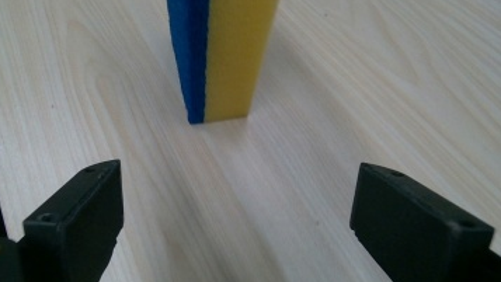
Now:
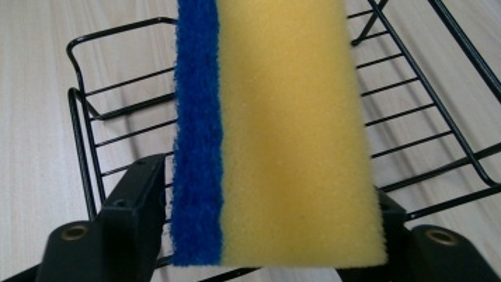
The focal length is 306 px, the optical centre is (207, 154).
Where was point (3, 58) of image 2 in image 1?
out of view
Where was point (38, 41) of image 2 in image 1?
out of view
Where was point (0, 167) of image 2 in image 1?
out of view
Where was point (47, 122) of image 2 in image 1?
out of view
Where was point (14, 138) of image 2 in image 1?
out of view
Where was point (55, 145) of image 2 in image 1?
out of view
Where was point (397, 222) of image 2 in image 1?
on the gripper
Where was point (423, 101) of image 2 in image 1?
out of view
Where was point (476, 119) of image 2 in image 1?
out of view
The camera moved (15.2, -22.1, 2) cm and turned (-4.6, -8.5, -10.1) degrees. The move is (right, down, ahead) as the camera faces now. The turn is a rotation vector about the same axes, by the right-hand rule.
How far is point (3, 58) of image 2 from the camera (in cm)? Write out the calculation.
Same point in image 1: out of view, so can't triangulate
Depth ≈ 24.5 cm
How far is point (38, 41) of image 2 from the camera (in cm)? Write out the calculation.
Same point in image 1: out of view, so can't triangulate
Depth ≈ 24.8 cm
